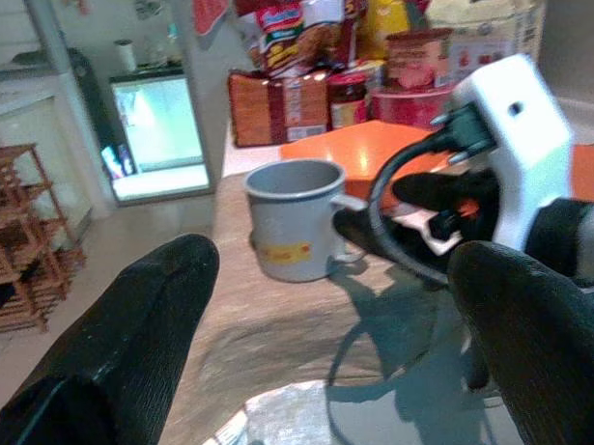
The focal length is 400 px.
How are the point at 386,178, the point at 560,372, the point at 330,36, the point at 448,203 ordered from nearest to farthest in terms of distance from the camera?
the point at 560,372
the point at 386,178
the point at 448,203
the point at 330,36

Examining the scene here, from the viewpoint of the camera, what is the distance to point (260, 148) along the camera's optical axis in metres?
0.683

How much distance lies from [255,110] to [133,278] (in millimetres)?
615

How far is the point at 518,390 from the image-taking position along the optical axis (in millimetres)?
73

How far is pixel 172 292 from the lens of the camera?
0.074m

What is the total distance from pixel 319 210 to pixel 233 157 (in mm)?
393

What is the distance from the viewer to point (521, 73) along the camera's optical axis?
171 mm

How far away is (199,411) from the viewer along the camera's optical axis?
0.307m

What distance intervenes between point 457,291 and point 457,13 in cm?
63.9

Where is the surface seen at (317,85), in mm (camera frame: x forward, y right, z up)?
(634, 34, 223)

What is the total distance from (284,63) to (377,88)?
154mm

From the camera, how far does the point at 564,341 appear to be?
0.062 m

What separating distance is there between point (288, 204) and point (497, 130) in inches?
6.22

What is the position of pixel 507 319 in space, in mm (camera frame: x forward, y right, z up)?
(76, 42, -19)

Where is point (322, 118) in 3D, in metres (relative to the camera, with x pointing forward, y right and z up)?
(0.660, 0.043, 0.177)

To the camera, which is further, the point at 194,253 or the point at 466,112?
the point at 466,112

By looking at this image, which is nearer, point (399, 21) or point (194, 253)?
point (194, 253)

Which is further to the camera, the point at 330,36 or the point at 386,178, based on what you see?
the point at 330,36

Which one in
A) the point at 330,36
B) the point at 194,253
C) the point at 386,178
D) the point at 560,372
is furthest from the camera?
the point at 330,36

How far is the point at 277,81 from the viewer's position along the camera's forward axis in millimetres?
634

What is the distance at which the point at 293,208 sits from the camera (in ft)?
0.951

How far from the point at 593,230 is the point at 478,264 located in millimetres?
105

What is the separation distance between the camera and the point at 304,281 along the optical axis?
1.066ft
